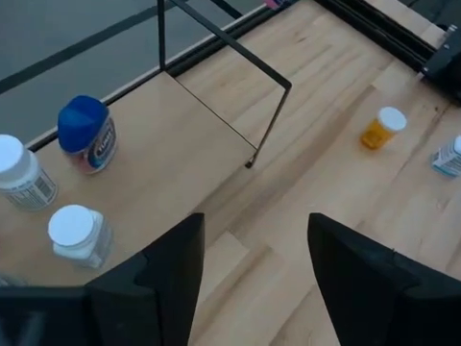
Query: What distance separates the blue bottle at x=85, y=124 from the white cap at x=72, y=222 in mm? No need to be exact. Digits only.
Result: 106
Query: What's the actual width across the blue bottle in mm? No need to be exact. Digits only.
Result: 61
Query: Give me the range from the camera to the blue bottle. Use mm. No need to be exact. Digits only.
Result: 327
